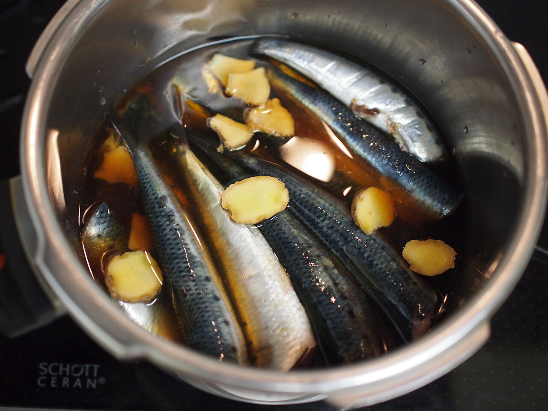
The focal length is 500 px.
<question>how far away is the spot at (x=513, y=346) from the sliced ginger at (x=254, y=199)
Answer in a sentence.</question>
<answer>It comes to 16.1 centimetres.</answer>
<question>quick q: the spot at (x=121, y=324) farther from cam than the spot at (x=162, y=240)? Answer yes or no.</question>
<answer>no</answer>
<question>How far is it from the spot at (x=92, y=258) over to the spot at (x=162, y=240)? Tell me briefly.</question>
<answer>About 3.8 centimetres, straight-line.</answer>
<question>is the sliced ginger at (x=254, y=199) closer than 20 centimetres to the camera
Answer yes or no.</question>
<answer>no</answer>
<question>What's the camera's distance to the spot at (x=513, y=346)? Tell me briefly.</question>
<answer>27.2 centimetres.</answer>
<question>Estimate how far from the lens the spot at (x=92, y=258) is. Answer in a sentence.</question>
<answer>The camera is 26.7 centimetres from the spot at (x=92, y=258).</answer>
